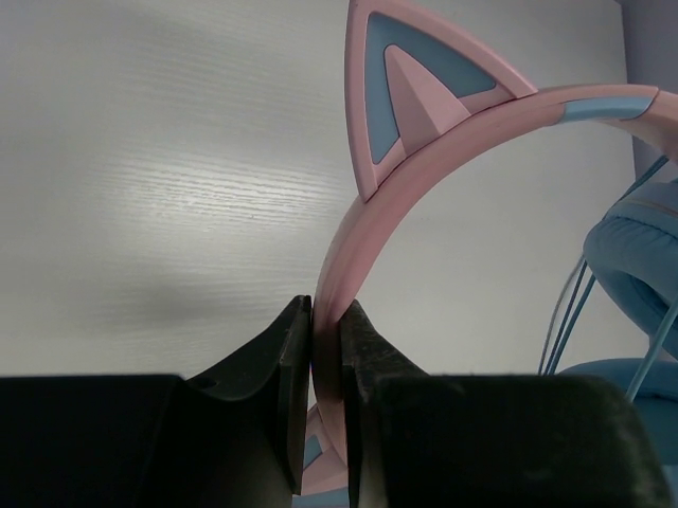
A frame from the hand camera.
Relative to the camera, point (171, 127) is deeper than point (309, 450) by twelve centimetres.
Going straight from point (634, 264) to point (171, 127) covers twenty-six centimetres.
The distance from the camera to point (316, 220) is thirty-two centimetres.
From where the picture was taken, point (359, 198) is about eleven centimetres away.
